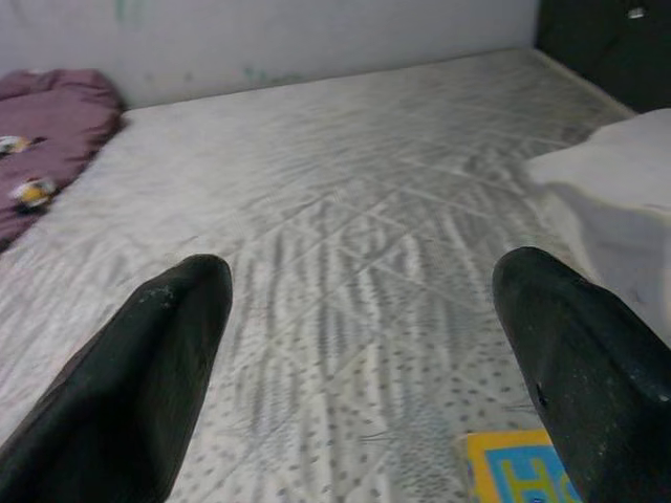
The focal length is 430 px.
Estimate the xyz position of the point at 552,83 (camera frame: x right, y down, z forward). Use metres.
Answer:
(0.510, -0.404, 1.013)

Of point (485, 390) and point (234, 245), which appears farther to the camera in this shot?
point (234, 245)

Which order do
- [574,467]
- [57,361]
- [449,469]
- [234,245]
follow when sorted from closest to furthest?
[574,467]
[449,469]
[57,361]
[234,245]

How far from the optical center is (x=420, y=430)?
16.72 inches

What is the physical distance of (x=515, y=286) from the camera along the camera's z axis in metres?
0.091

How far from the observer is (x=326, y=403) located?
18.12 inches

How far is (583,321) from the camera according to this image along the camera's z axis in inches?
2.72

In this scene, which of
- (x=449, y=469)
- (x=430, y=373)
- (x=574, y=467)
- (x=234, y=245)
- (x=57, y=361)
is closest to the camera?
(x=574, y=467)

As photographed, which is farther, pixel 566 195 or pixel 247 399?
pixel 566 195

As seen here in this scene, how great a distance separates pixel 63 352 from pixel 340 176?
1.748 ft

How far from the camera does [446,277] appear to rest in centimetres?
58.2

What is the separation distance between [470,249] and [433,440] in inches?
11.55

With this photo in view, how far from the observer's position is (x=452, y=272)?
0.587m

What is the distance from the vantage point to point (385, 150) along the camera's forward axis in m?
0.880

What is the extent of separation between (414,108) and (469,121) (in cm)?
14.8

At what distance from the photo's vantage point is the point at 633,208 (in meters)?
0.472

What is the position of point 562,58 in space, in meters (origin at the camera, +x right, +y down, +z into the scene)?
(0.565, -0.491, 1.071)

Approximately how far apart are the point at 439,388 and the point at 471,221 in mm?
303

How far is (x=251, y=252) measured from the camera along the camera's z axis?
68.3 centimetres

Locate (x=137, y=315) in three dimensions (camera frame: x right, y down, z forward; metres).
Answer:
(-0.033, 0.010, 0.069)

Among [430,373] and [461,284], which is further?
[461,284]

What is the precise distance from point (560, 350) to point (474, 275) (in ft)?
1.721

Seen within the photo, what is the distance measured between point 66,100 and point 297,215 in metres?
0.900
